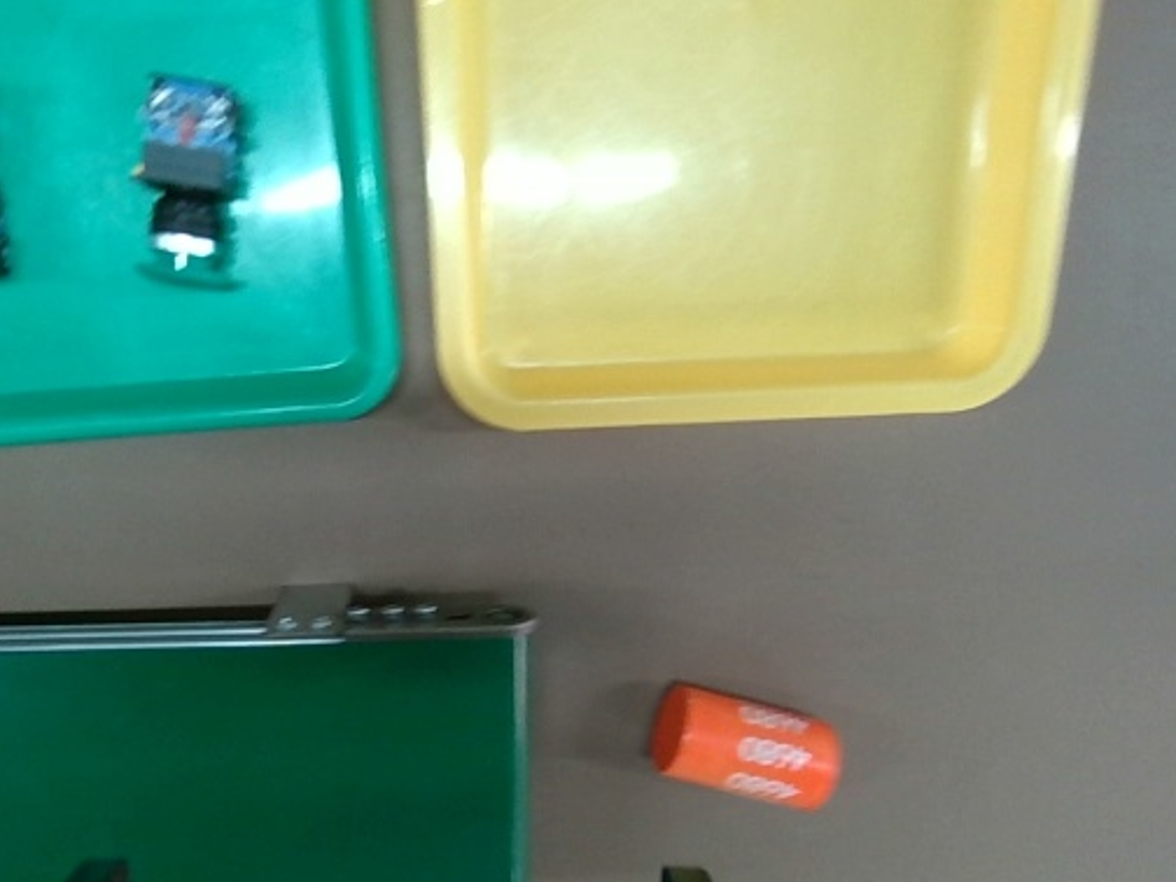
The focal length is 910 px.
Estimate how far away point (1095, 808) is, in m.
0.491
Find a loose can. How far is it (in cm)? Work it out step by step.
Location: (745, 745)
Edges: (652, 723), (840, 770)
Size in the image = sqrt((840 - 652)**2 + (770 - 723)**2) = 194 px
Actual size ~ 9.3 cm
Depth = focal length * actual size / size in the image = 910 * 9.3 / 194 = 43.6 cm
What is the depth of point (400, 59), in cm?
37.6
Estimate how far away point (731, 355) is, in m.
0.418
